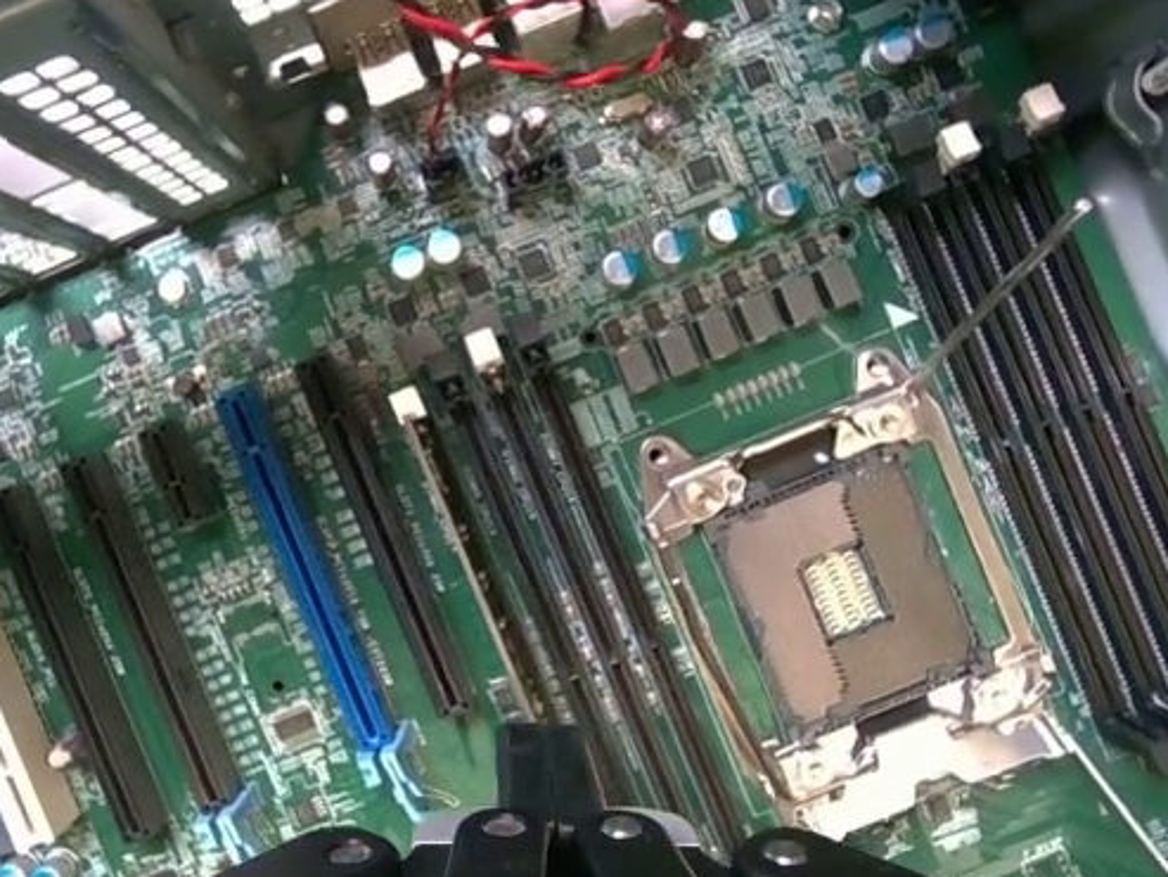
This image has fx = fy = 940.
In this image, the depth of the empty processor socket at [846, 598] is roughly 0.223 meters.
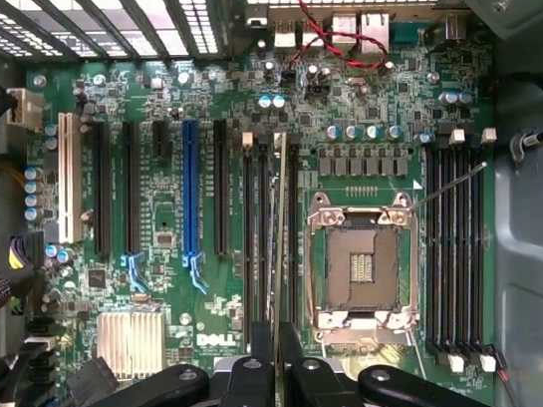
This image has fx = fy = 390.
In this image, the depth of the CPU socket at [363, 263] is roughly 0.268 meters.
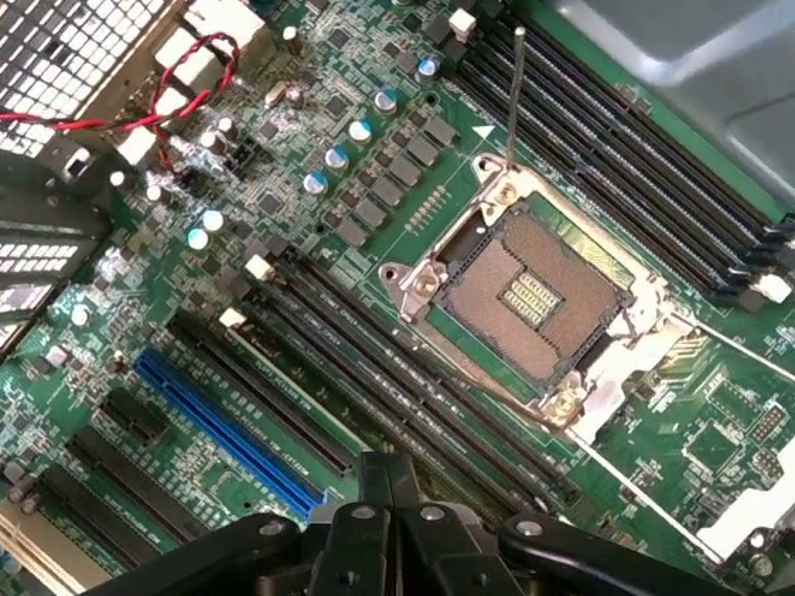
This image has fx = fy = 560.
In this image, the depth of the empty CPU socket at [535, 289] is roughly 0.216 meters.
